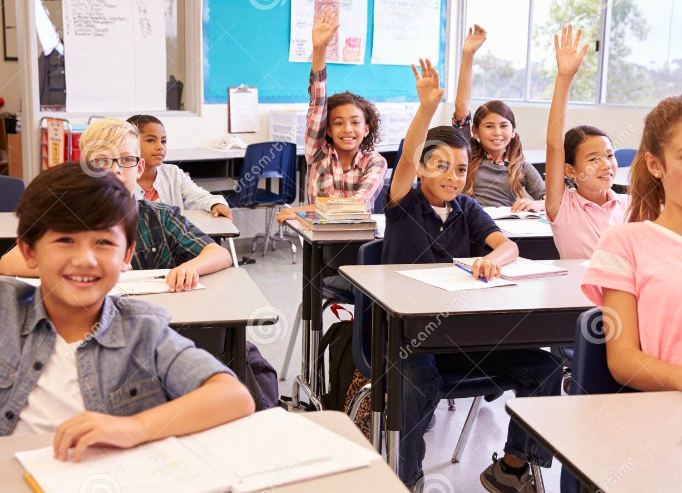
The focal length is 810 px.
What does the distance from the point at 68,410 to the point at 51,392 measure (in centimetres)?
4

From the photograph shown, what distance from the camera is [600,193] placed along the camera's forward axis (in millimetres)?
2922

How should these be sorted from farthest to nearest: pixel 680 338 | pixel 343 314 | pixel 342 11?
pixel 342 11 > pixel 343 314 > pixel 680 338

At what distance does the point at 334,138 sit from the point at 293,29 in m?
3.17

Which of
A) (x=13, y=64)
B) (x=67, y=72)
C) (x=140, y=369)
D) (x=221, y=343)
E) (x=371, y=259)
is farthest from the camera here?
(x=13, y=64)

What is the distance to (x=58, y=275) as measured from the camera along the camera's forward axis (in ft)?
4.31

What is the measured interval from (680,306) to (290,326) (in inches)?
112

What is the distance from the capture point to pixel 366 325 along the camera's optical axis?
249cm

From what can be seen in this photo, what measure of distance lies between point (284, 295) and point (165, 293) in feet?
9.07

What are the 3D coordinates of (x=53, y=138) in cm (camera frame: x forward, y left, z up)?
(542, 192, 72)

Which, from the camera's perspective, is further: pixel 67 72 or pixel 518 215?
pixel 67 72

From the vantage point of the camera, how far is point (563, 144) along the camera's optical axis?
9.30 feet

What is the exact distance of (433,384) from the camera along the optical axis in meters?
2.29

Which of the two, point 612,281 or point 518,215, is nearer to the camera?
point 612,281

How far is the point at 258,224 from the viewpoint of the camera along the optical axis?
677 centimetres

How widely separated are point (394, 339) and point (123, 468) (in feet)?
3.86

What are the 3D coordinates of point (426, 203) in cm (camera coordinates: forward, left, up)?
(270, -29, 14)

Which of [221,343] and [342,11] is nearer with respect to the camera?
[221,343]

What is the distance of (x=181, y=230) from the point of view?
8.24 feet

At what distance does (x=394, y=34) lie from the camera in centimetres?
738

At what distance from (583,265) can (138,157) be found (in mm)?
1466

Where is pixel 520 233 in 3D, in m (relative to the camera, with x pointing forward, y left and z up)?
(3.23, -0.72, 0.05)

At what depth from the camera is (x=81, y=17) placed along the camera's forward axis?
570 centimetres
